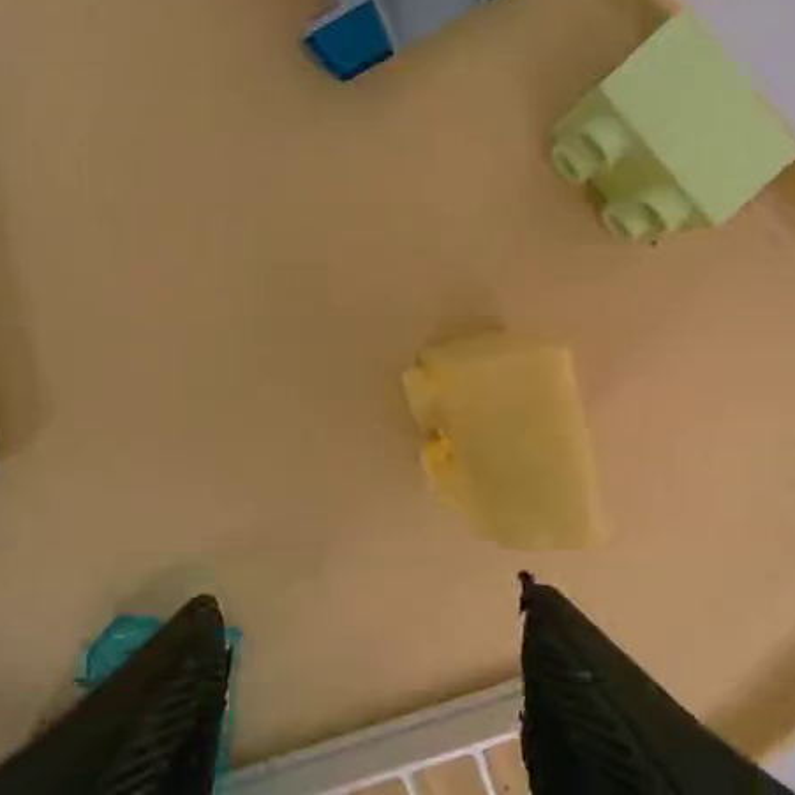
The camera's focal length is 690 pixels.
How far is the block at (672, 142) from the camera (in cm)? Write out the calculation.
Physical size ~ 3.5 cm
Endpoints: (603, 206), (744, 78)
Apparent size = sqrt((744 - 603)**2 + (206 - 78)**2) = 190 px
Depth = focal length * physical size / apparent size = 690 * 3.5 / 190 = 12.7 cm
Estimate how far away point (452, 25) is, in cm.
14.4
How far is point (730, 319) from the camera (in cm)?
15.1
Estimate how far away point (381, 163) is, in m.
0.147
